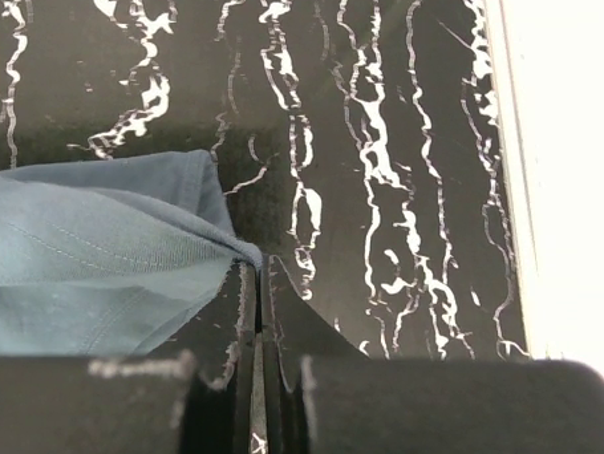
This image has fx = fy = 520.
[INFO] farther one between point x=64, y=304 and point x=386, y=97: point x=386, y=97
[INFO] farthest of point x=67, y=307 and point x=252, y=23: point x=252, y=23
[INFO] point x=560, y=239 observed depth (centimetres): 42
